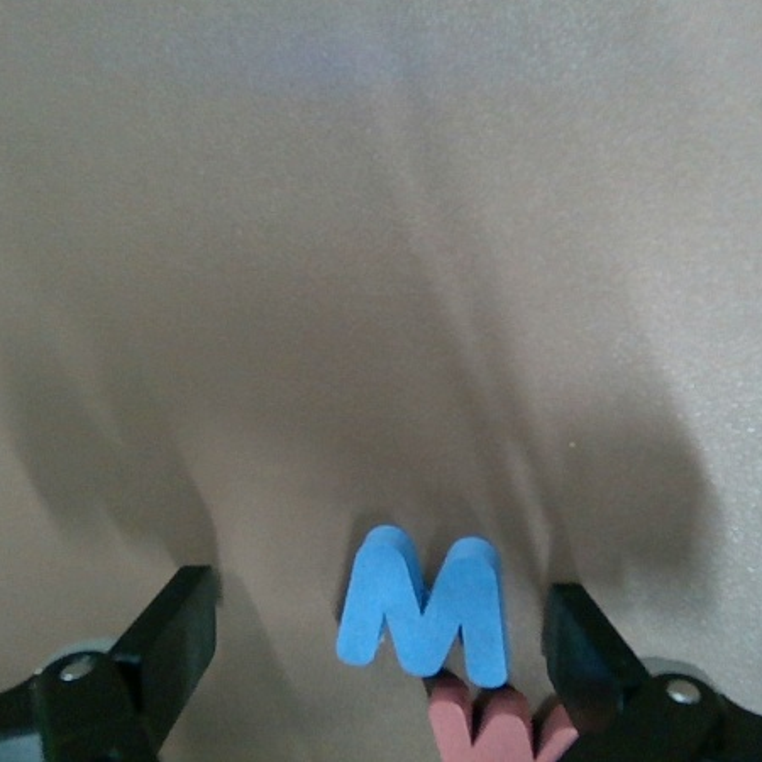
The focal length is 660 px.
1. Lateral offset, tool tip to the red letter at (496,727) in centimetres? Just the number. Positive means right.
2.6
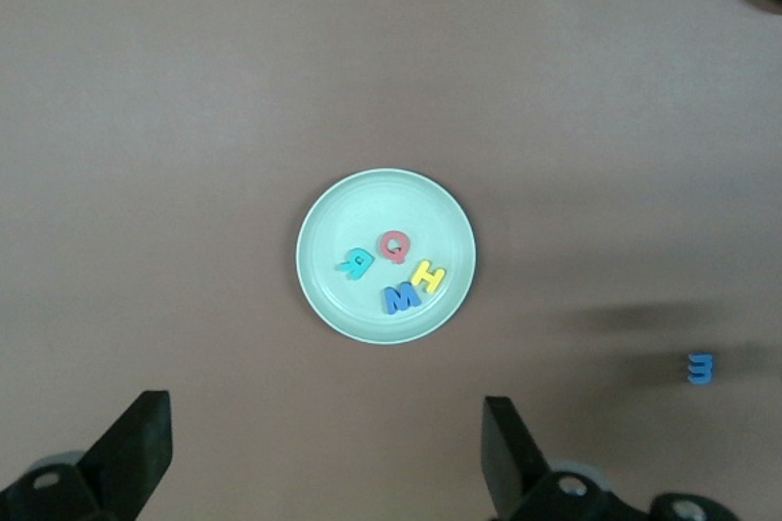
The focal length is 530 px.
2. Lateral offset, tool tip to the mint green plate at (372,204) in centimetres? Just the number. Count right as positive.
2.2
